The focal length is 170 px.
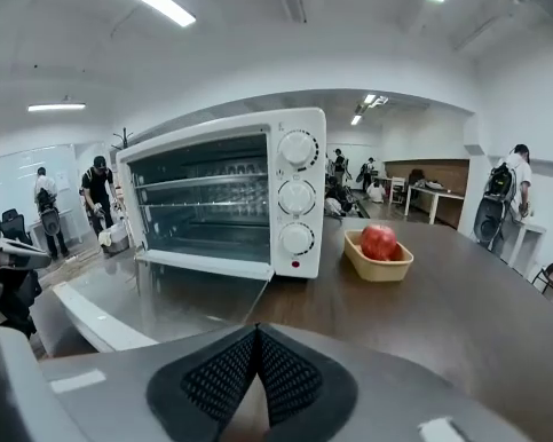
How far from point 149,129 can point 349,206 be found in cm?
446.3

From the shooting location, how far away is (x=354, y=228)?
0.60 m

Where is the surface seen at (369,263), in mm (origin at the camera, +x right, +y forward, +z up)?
(171, 293, -76)

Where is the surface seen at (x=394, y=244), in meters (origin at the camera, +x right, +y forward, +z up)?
(0.253, 0.333, -0.045)

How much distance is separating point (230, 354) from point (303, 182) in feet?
0.69

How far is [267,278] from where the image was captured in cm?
27.9

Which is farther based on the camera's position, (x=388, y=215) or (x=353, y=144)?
(x=353, y=144)

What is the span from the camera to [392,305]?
0.759ft

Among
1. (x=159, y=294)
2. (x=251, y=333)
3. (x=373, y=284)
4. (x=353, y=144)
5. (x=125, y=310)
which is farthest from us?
(x=353, y=144)

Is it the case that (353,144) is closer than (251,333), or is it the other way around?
(251,333)

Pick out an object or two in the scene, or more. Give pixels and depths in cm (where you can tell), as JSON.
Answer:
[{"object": "oven", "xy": [204, 207]}, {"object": "red apple", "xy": [380, 244], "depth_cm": 33.2}]

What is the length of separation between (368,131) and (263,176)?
19.198 feet

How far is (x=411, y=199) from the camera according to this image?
151.38 inches

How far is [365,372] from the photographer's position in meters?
0.05

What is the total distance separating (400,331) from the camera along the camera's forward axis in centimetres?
18.1

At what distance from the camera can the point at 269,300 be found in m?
0.26

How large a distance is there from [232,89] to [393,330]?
330.1 cm

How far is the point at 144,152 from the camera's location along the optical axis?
10.69 inches
